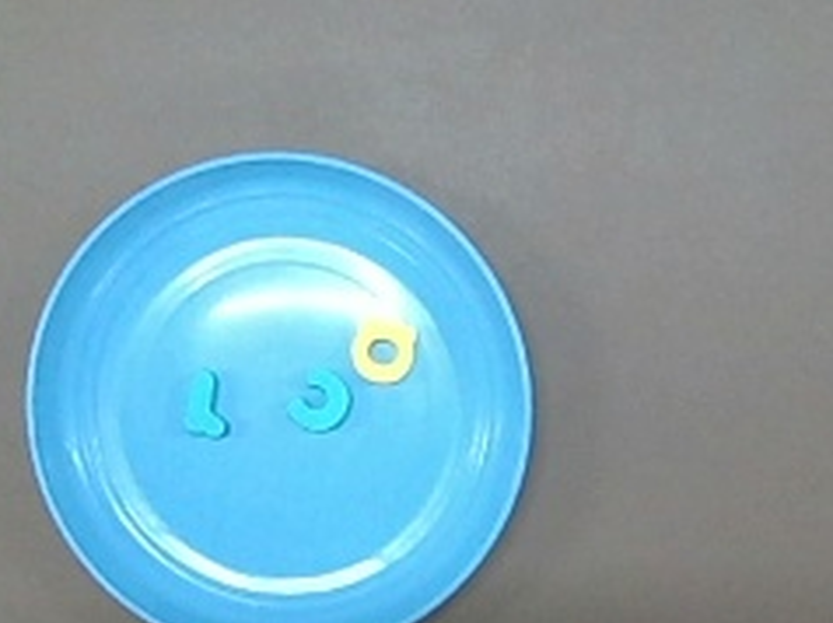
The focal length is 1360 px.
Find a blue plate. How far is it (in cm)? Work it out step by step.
Location: (278, 379)
Opposite edges: (101, 227), (460, 586)
Apparent size = √((460 − 101)² + (586 − 227)²) = 508 px
Real size ≈ 19.8 cm
Distance from the camera = focal length × real size / apparent size = 1360 × 19.8 / 508 = 53.0 cm
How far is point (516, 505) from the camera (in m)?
0.554
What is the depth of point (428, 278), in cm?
53.4
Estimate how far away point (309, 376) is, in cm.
54.3
